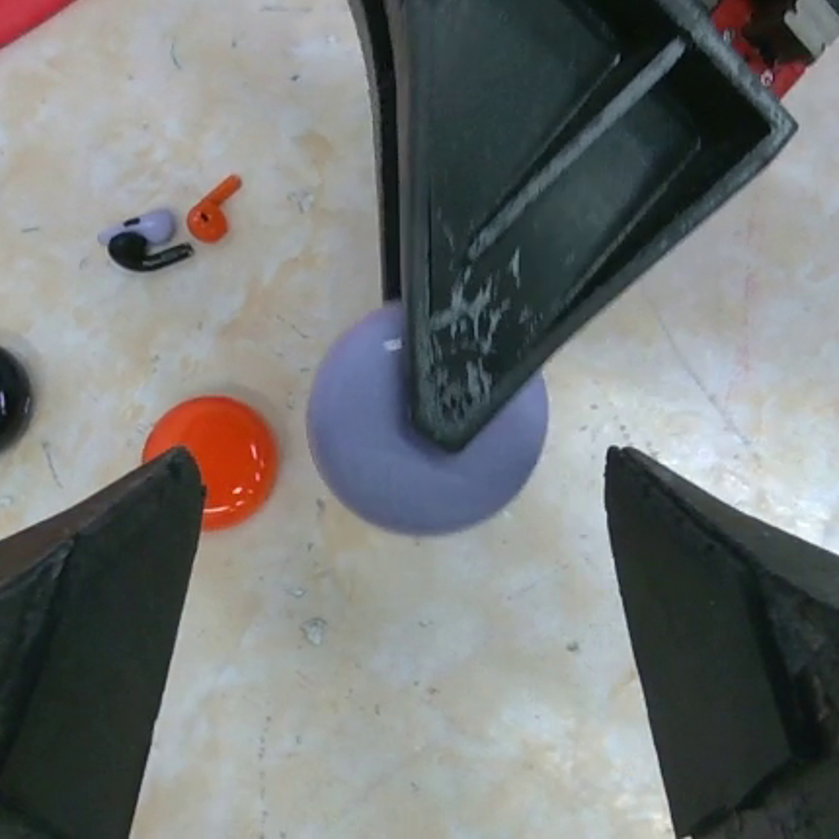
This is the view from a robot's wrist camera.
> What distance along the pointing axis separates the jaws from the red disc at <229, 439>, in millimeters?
Still 74 millimeters.
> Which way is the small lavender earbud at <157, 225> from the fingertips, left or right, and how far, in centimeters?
Something like 10.1 centimeters left.
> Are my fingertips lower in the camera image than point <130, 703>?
No.
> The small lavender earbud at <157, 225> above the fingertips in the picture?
Yes.
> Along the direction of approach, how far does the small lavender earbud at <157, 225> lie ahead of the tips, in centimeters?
About 16.3 centimeters along the axis.
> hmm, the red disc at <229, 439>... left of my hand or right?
My answer: left.
